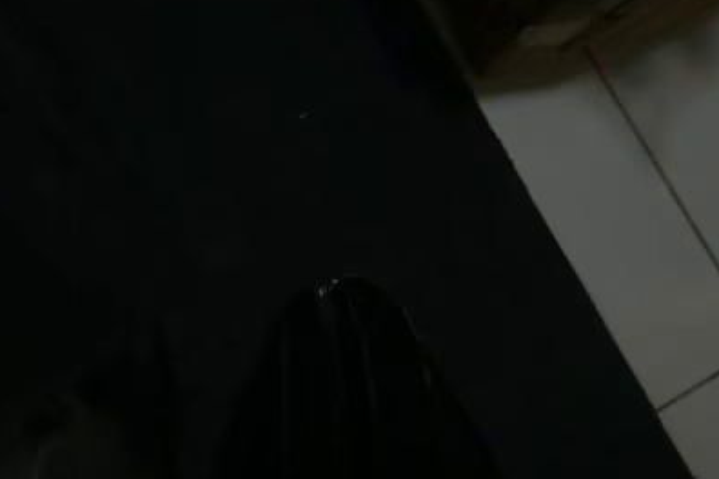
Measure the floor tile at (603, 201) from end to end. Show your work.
Real size ≈ 27.7 cm
Opposite edges: (537, 90), (707, 374)
Apparent size = sqrt((707 - 537)^2 + (374 - 90)^2) = 331 px
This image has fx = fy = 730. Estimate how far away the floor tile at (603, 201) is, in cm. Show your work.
Depth = focal length * real size / apparent size = 730 * 27.7 / 331 = 61.1 cm
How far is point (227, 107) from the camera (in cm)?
61.4
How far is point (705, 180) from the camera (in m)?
0.626
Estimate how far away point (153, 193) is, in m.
0.607
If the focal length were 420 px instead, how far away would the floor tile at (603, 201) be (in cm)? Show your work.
Depth = focal length * real size / apparent size = 420 * 27.7 / 331 = 35.1 cm
